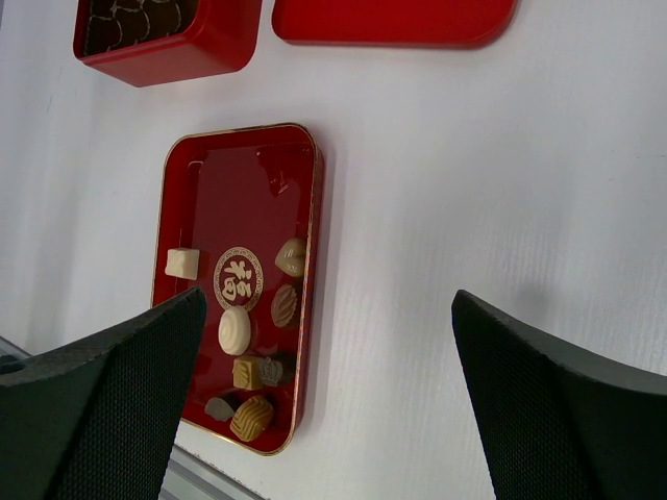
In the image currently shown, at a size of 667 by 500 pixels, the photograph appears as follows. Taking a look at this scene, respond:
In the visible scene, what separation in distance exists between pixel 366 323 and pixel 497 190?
4.63 inches

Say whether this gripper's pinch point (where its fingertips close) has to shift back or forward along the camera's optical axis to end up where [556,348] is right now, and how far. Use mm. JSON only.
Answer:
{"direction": "back", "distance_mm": 58}

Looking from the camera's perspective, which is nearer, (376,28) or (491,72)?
(491,72)

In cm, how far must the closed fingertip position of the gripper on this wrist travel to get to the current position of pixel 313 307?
14.8

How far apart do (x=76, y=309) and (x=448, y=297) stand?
0.427 metres

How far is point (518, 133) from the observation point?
0.231 meters

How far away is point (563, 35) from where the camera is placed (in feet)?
0.729

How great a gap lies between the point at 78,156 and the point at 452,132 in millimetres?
445

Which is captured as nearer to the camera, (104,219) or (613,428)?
(613,428)

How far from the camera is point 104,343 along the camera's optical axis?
9.2 cm

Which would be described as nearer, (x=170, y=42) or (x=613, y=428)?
(x=613, y=428)

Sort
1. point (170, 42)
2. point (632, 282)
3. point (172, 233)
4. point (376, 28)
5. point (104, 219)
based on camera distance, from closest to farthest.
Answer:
point (632, 282) < point (376, 28) < point (170, 42) < point (172, 233) < point (104, 219)

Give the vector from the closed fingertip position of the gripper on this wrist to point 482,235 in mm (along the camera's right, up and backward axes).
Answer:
(88, 26, -89)

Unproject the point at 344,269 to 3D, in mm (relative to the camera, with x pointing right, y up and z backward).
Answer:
(6, -14, -284)

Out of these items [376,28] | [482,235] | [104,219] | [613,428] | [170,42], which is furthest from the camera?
[104,219]

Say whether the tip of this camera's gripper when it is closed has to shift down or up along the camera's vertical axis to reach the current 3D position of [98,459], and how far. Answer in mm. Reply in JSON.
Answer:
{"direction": "down", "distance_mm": 25}

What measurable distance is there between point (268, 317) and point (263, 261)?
4.3cm

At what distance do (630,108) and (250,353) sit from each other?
0.946 ft

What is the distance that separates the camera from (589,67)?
215mm

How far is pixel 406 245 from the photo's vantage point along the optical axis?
0.262m

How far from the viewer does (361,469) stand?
0.881 feet

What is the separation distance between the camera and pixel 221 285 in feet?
1.121

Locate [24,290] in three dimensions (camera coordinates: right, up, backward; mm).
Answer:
(-412, -54, -535)

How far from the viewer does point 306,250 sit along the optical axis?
281 millimetres

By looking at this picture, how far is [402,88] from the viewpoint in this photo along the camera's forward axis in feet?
0.884

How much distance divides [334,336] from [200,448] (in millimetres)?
170

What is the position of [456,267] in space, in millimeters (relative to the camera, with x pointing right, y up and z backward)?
(73, -11, -244)
